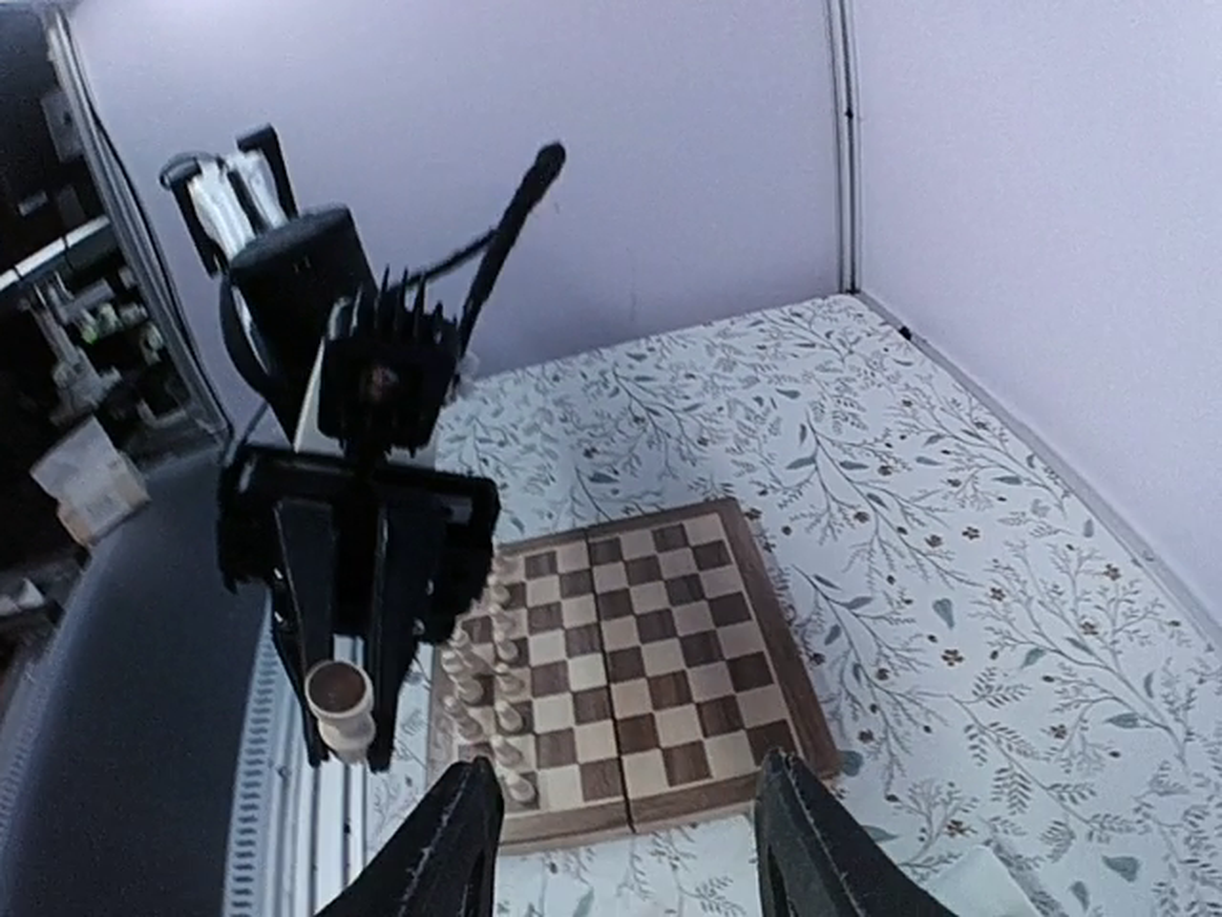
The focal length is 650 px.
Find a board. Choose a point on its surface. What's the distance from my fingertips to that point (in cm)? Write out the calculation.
Where the fingertips would meet: pixel (622, 788), depth ≈ 9.3 cm
Board: pixel (659, 667), depth ≈ 46.8 cm
Forward = object depth − fingertip depth = 46.8 − 9.3 = 37.5 cm
Right of the fingertips ≈ 3.3 cm
Down from the fingertips ≈ 10.6 cm
Straight-line distance = √(forward² + right² + down²) = √(37.5² + 3.3² + 10.6²) = 39.1 cm
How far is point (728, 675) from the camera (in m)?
0.452
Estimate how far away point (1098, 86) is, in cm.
39.9
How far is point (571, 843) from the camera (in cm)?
38.2
